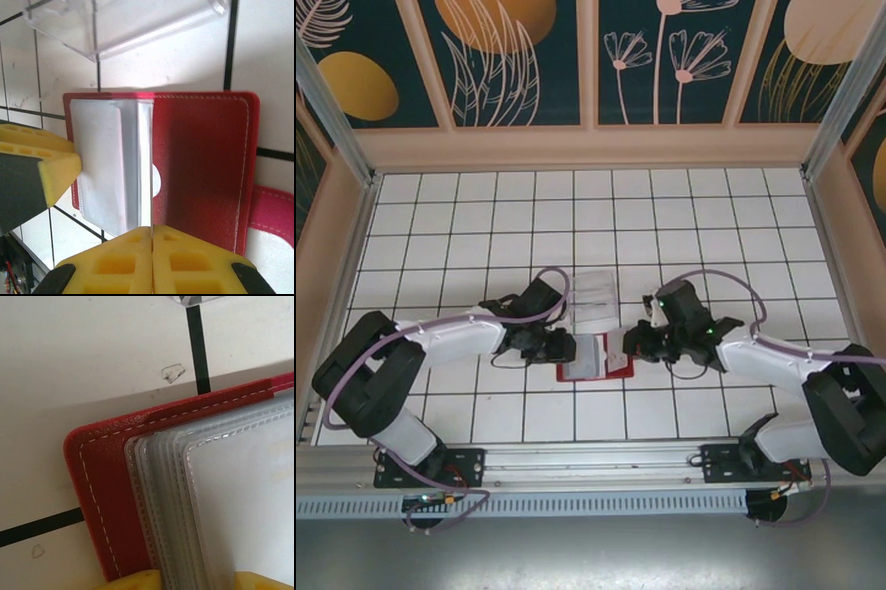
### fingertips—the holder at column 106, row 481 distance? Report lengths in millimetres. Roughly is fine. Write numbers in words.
forty millimetres

